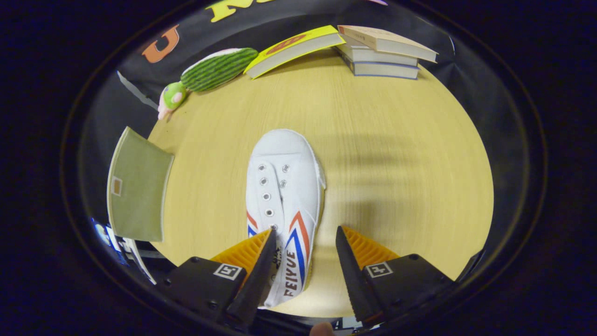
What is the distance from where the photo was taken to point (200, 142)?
0.278 m

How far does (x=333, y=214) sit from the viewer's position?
0.170 m

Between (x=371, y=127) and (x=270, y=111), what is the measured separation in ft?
0.592

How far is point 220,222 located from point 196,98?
1.742 feet

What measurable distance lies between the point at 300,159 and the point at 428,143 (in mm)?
204

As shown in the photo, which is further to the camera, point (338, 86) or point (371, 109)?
point (338, 86)

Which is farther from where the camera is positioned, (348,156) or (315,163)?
(348,156)

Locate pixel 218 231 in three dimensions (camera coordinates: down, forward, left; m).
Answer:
(0.113, 0.193, 0.134)

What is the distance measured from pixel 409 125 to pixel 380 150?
0.276 ft

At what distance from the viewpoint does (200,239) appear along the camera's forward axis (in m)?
0.192

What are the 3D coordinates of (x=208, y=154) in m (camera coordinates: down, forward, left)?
(-0.035, 0.257, 0.189)

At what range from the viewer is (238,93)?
31.4cm

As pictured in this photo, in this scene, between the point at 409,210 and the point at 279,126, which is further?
the point at 279,126

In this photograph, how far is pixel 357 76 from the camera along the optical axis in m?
0.247

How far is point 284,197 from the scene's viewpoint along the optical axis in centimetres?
15.5

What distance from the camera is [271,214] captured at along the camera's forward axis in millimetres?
151

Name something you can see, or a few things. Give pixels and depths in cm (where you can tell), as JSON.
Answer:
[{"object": "olive storage box", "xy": [137, 186]}, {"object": "wooden table", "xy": [396, 153], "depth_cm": 17.8}, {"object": "white canvas shoe", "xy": [284, 196], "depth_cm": 15.5}]

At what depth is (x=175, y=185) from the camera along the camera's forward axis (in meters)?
0.253
